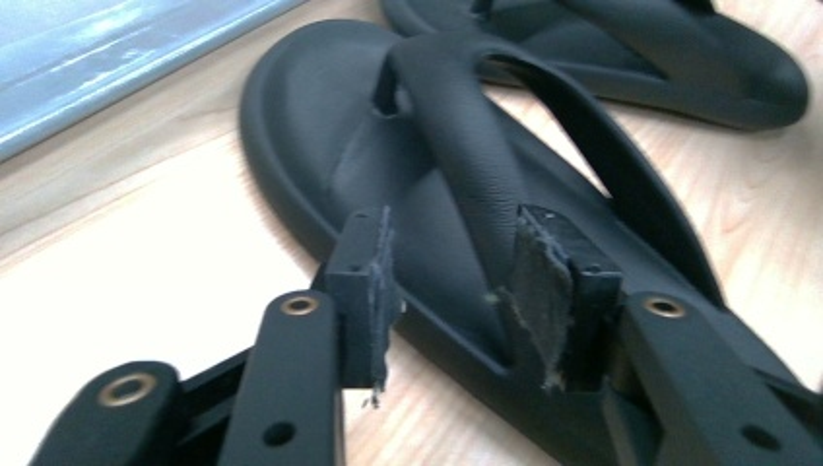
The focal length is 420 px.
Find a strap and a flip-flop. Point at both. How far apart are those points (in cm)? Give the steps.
Strap: pixel (433, 63), depth ≈ 14.9 cm
Flip-flop: pixel (375, 131), depth ≈ 18.4 cm
Offset across the image ≈ 2.8 cm
Depth offset = 18.4 − 14.9 = 3.5 cm
Straight-line distance = √(offset across the image² + depth offset²) = √(2.8² + 3.5²) = 4.5 cm
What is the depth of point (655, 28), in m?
0.236
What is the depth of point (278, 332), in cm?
6.7
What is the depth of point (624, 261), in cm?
16.8
